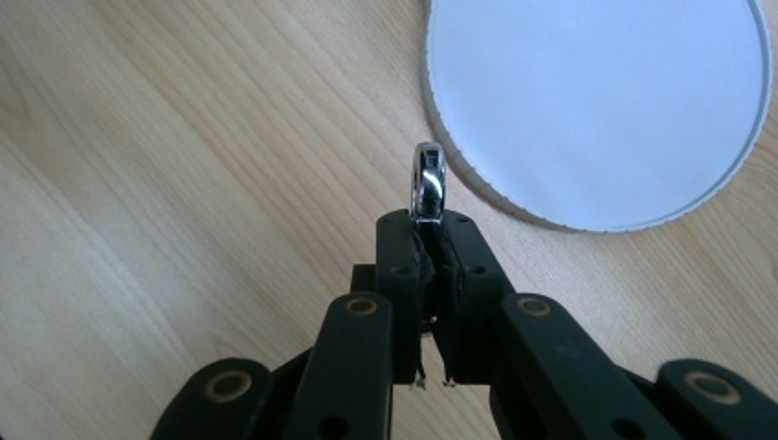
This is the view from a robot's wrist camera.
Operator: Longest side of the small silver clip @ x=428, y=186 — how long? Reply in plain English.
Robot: Probably 2.0 centimetres.
